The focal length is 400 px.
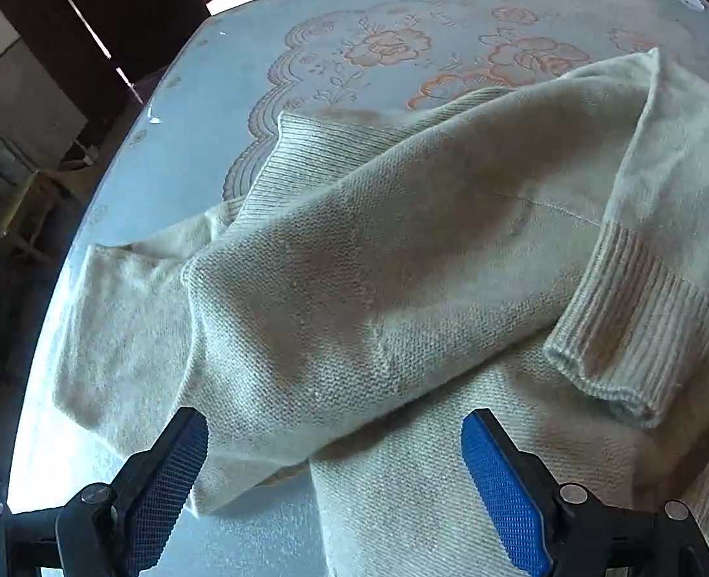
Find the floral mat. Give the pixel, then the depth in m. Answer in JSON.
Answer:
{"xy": [398, 47], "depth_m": 0.326}

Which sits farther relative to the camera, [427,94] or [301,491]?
[427,94]

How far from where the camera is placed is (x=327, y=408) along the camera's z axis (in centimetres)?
14.5

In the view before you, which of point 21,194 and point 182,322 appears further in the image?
point 21,194

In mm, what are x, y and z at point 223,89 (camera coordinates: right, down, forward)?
(-136, -214, 370)

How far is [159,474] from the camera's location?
0.074 metres

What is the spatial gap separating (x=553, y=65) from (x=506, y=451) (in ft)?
1.067

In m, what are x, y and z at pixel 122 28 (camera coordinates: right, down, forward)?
(-1.750, -2.046, 2.198)

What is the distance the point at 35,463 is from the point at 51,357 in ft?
0.308

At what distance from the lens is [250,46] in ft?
1.351

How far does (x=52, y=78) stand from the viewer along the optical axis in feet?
6.031

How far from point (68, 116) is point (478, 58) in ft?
9.457

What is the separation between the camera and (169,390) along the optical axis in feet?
0.702

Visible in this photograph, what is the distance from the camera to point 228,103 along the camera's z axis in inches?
13.80

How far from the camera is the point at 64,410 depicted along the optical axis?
0.217 metres

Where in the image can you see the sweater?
(398, 280)

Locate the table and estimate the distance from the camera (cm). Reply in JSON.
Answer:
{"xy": [177, 157], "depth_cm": 33.1}

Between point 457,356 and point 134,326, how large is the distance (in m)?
0.211

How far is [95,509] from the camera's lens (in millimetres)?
57

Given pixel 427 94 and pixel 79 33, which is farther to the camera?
pixel 79 33
